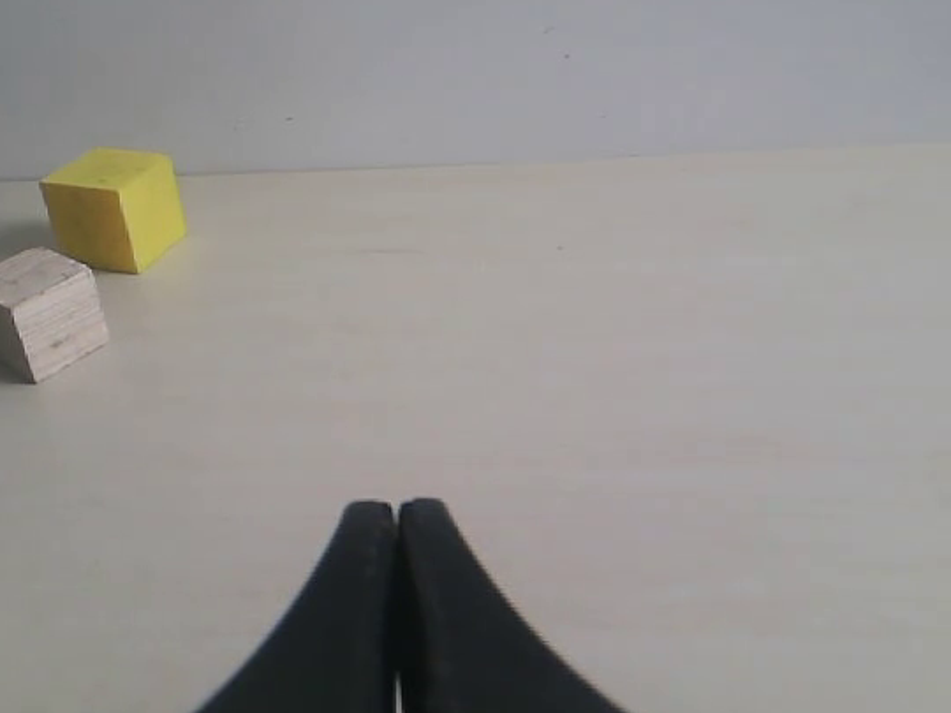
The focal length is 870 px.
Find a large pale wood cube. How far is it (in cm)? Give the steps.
Position in the image: (32, 305)
Edges: (12, 257), (64, 367)
Size in the image = √((64 - 12)² + (367 - 257)²) = 122 px
Real size ≈ 6.8 cm
Distance from the camera = focal length · real size / size in the image = 870 · 6.8 / 122 = 48.5 cm
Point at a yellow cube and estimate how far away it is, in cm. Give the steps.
Position in the image: (115, 208)
Edges: (52, 224), (178, 197)
Size in the image = √((178 - 52)² + (224 - 197)²) = 129 px
Real size ≈ 8.2 cm
Distance from the camera = focal length · real size / size in the image = 870 · 8.2 / 129 = 55.3 cm
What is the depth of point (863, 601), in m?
0.324
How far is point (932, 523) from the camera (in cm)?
35.3
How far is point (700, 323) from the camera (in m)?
0.483
